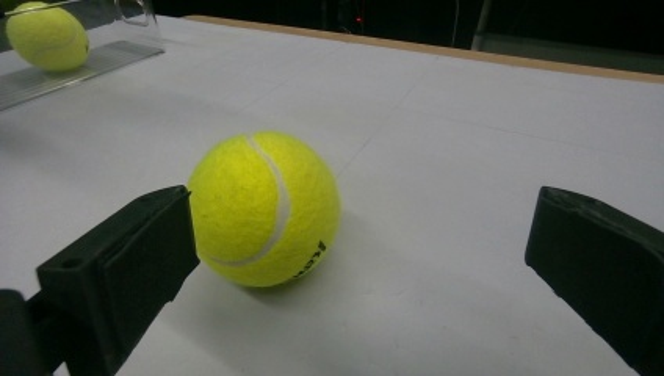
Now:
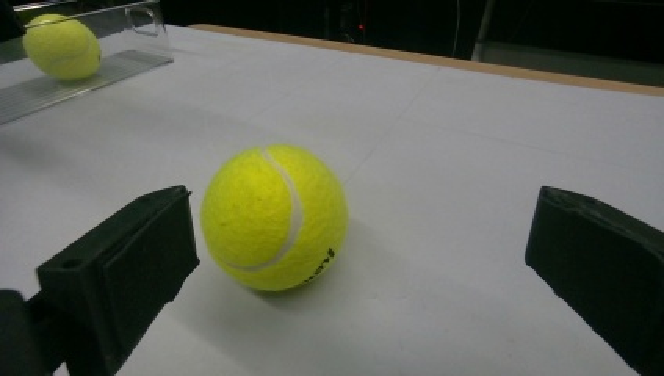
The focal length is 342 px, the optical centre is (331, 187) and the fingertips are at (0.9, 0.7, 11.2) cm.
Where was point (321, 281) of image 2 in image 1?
[312, 276]
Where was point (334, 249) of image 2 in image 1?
[325, 242]
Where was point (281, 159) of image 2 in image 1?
[267, 146]
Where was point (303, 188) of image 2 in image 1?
[290, 177]
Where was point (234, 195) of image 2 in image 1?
[216, 184]
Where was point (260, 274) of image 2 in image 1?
[246, 270]
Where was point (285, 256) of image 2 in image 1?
[272, 249]
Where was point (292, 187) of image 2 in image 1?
[278, 176]
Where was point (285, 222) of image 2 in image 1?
[271, 213]
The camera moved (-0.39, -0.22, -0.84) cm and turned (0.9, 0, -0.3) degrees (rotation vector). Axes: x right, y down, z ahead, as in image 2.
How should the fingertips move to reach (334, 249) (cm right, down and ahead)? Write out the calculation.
Same point in image 1: (325, 242)
Lens distortion: small
Without the rotation = (325, 242) rotated by (-0.9, 0, 0.3) degrees = (325, 247)
Parallax in x = 325 - 334 = -9 px, too small to triangulate
Estimated depth ≈ 14.7 cm
Right of the camera = (x - centre x) · depth / focal length = (334 - 331) · 14.7 / 342 = 0.1 cm
Down from the camera = (y - centre y) · depth / focal length = (249 - 187) · 14.7 / 342 = 2.7 cm
Offset = (right, down, depth) - fingertips = (0.1, 2.7, 14.7) - (0.9, 0.7, 11.2) = (-0.8, 2.0, 3.5) cm
Would closing now pinch that exact spot? no
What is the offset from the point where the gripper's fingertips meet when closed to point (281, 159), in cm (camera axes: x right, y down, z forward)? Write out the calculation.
Same point in image 1: (267, 146)
Lens distortion: small
Without the rotation = (267, 146) rotated by (-0.9, 0, 0.3) degrees = (267, 151)
Parallax in x = 267 - 281 = -14 px
Pixels from centre = 267 - 331 = -64 px
Depth = (focal length · move right - pixels from centre · move ahead) / parallax = (342 · (-0.39) - (-64) · (-0.84)) / (-14) = (-133.38 - 53.76) / (-14) = -187.14 / (-14) = 13.4 cm
Right of the camera = (x - centre x) · depth / focal length = (281 - 331) · 13.4 / 342 = -2.0 cm
Down from the camera = (y - centre y) · depth / focal length = (159 - 187) · 13.4 / 342 = -1.1 cm
Offset = (right, down, depth) - fingertips = (-2.0, -1.1, 13.4) - (0.9, 0.7, 11.2) = (-2.9, -1.8, 2.2) cm
Would closing now pinch that exact spot? no
